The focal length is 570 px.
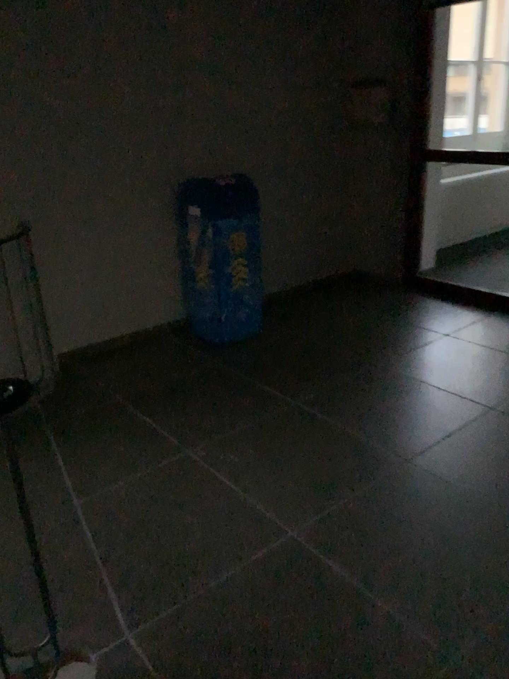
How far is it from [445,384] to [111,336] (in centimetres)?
219

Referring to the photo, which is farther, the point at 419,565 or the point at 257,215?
the point at 257,215

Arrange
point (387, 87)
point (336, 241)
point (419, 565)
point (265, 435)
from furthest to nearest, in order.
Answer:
point (336, 241) → point (387, 87) → point (265, 435) → point (419, 565)

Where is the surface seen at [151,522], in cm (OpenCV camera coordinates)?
(-39, 74, 219)

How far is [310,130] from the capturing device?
14.8ft

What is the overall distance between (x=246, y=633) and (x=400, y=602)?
0.49 meters

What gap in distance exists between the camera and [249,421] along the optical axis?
2.87 metres

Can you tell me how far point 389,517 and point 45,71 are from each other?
292 centimetres

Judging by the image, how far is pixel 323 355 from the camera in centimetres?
356

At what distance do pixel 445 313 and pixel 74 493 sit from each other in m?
2.89

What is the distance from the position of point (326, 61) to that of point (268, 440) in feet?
10.4

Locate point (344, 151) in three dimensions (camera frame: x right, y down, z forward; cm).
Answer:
(76, -151, 476)

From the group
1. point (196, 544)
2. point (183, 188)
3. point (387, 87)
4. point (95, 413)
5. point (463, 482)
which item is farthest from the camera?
point (387, 87)

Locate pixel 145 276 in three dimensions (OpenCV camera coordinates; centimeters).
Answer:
(-74, -39, 392)

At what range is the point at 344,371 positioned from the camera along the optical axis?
10.9 feet

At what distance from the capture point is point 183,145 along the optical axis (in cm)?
383

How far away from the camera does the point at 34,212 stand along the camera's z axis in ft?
11.0

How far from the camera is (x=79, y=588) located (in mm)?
1880

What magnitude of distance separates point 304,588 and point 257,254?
7.78ft

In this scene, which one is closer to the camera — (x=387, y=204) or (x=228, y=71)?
(x=228, y=71)

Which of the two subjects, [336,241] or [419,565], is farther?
[336,241]

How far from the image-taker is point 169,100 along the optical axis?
12.1 feet

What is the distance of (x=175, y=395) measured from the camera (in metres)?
3.17
